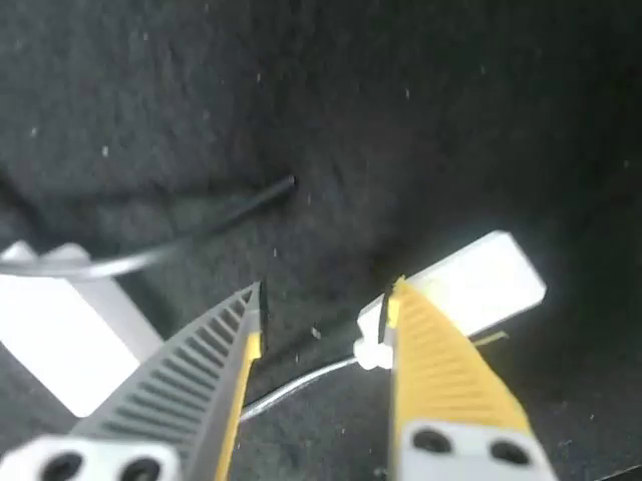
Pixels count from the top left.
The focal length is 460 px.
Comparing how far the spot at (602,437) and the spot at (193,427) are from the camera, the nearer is the spot at (193,427).
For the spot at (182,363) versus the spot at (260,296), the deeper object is the spot at (260,296).
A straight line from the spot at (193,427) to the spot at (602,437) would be 18 centimetres long.
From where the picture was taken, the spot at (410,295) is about 12 centimetres away.
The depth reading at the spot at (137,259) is 14 centimetres.
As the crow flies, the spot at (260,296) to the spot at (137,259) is 5 centimetres.
